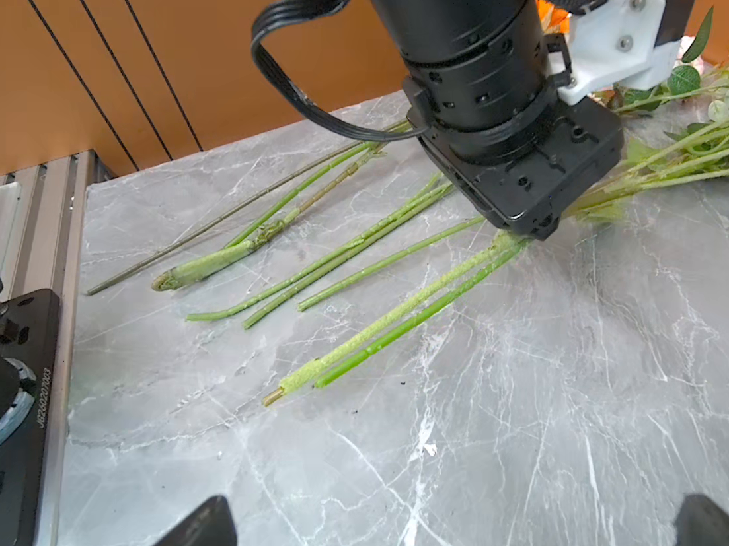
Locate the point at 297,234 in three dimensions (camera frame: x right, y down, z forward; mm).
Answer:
(-54, -32, 409)

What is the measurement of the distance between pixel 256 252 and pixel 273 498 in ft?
0.642

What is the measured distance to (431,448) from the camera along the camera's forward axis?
0.261m

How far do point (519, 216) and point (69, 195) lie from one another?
1.596 feet

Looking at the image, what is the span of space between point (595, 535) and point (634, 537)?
0.019 metres

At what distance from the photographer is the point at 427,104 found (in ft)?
0.588

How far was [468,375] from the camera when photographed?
285 millimetres

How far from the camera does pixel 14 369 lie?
1.111 feet

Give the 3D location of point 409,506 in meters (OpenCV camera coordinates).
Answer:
(0.026, 0.119, 0.245)

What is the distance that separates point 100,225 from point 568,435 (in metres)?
0.439

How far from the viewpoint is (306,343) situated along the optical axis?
33.1 cm

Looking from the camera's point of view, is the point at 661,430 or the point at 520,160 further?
the point at 661,430

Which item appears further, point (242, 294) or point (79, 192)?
point (79, 192)

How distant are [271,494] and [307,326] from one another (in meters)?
0.108

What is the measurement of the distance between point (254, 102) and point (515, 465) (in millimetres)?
503

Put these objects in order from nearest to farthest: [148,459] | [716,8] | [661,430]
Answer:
1. [661,430]
2. [148,459]
3. [716,8]

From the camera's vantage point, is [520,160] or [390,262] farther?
[390,262]

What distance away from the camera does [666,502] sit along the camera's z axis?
21.1 centimetres

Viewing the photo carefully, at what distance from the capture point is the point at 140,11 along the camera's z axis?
1.635ft

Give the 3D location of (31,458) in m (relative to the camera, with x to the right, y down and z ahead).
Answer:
(-0.190, 0.102, 0.313)

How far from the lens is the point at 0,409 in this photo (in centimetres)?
32.1

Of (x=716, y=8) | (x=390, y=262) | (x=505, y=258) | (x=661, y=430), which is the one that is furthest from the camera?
(x=716, y=8)

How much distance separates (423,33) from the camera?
14.8 centimetres
